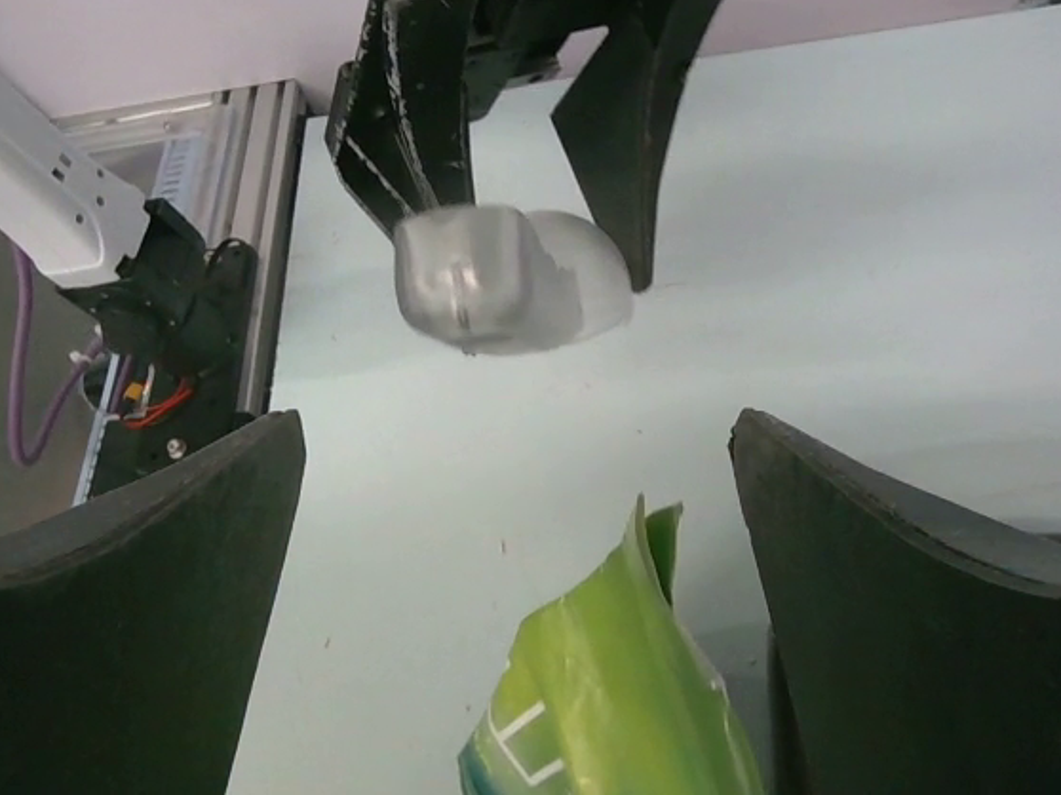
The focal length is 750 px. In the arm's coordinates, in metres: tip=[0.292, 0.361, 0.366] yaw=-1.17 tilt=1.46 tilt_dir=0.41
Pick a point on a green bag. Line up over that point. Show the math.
Green bag: at (609, 704)
Where the gripper would land: (559, 583)
Error right in the picture ≈ 0.015 m
Error up in the picture ≈ -0.037 m
Picture right, in the arm's axes = (cos(yaw), sin(yaw)) = (cos(-1.17), sin(-1.17)) = (0.390, -0.921)
Picture up, in the arm's axes = (-sin(yaw), cos(yaw)) = (0.921, 0.390)
Move = error right × picture right + error up × picture up = 0.015 × (0.390, -0.921) + (-0.037) × (0.921, 0.390) = (-0.028, -0.028) m
Target = tip + move = (0.292, 0.361) + (-0.028, -0.028) = (0.264, 0.333) m
Length of the move = √((-0.028)² + (-0.028)²) = 0.040 m
Lined up before moving (within 0.02 m)? 0.040 ≥ 0.02, so no
